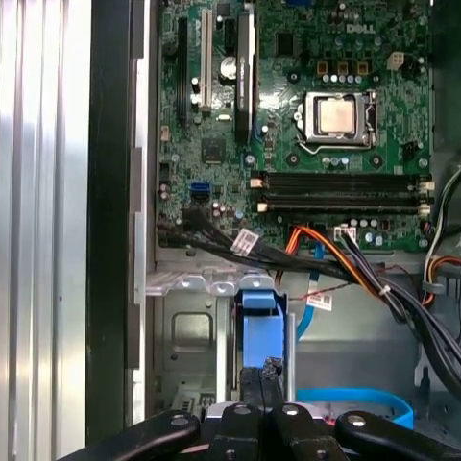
Operator: So the gripper opens to 110mm. Is the CPU socket narrow enough for it? Write 1 for yes and 0 for no.
Robot: 1
Operator: Horizontally in the image, is the CPU socket on the left or the right of the blue bracket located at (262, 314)?
Robot: right
Operator: Down or up: in the picture, where is the CPU socket compared with the blue bracket?
Robot: up
Operator: Compared with the motherboard located at (295, 101), is the blue bracket closer to the camera or farther from it?
Robot: closer
Operator: Looking at the frame, which way is the blue bracket from the motherboard located at (295, 101), up or down?
Robot: down
Operator: The blue bracket stays put; to reach it, must the CPU socket move farther from the camera or closer to it?
Robot: closer
